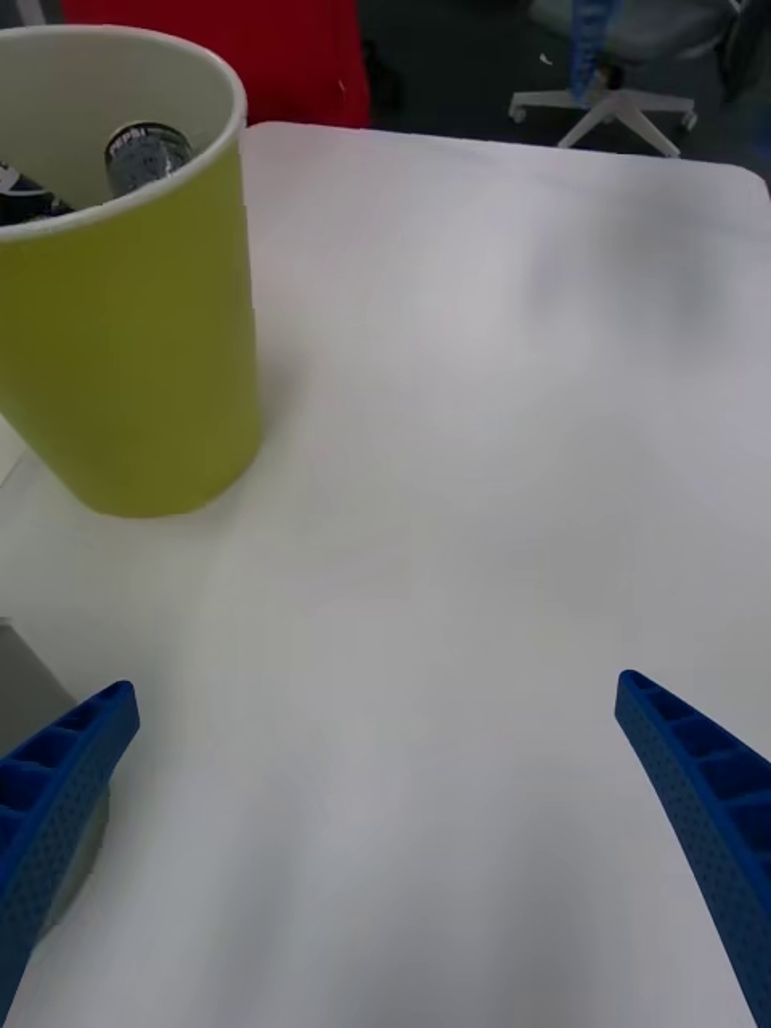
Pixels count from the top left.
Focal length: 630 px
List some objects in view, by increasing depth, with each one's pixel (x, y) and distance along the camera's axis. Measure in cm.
- yellow-green paper cup: [127, 352], 31.2 cm
- black battery: [138, 155], 34.6 cm
- gray office chair: [638, 31], 187.6 cm

